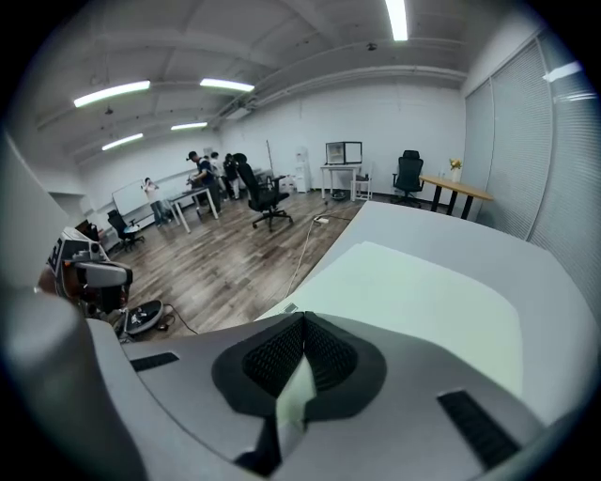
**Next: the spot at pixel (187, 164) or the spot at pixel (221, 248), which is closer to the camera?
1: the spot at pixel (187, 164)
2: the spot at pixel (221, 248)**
2: the spot at pixel (221, 248)

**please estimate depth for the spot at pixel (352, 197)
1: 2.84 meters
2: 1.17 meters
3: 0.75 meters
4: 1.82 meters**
1: 2.84 meters

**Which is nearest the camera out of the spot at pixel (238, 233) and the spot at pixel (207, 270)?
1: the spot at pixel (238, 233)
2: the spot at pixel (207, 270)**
2: the spot at pixel (207, 270)

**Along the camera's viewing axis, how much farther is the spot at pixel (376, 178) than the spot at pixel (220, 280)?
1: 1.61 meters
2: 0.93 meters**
1: 1.61 meters

